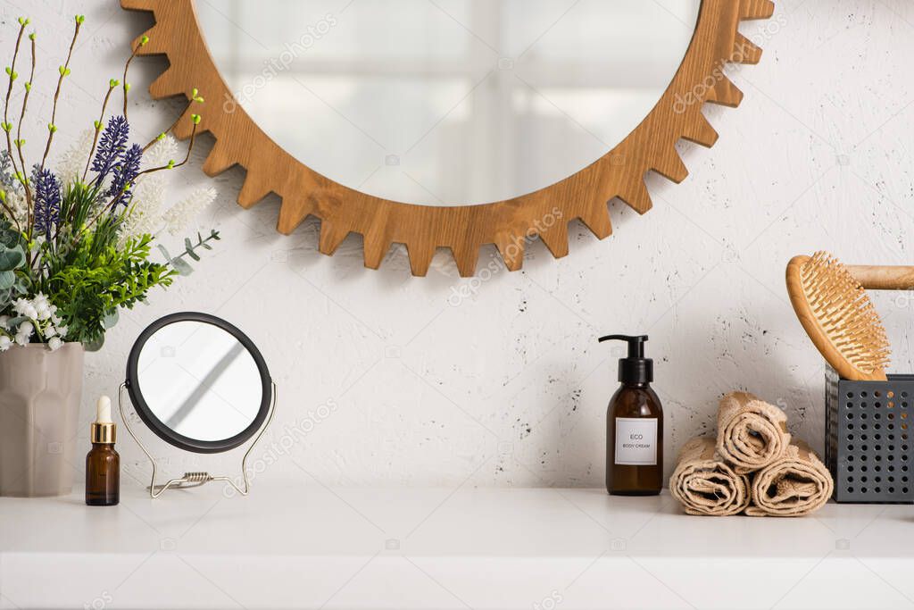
Query: From the camera, how far is the spot at (12, 61)?
Result: About 123 cm.
Query: Is the amber dropper bottle @ (103, 459) less than 50 cm away from where the picture was taken? Write 1 for yes and 0 for no.
Result: 0
Query: What's the depth to the rolled beige towel @ (792, 485)?
Result: About 108 cm.
Query: Can you tell how far the soap dispenser bottle @ (635, 426) is from the camera?
Result: About 115 cm.
Query: How far away from the viewer does the wooden hairbrush @ (844, 312) sit?
Result: About 115 cm.
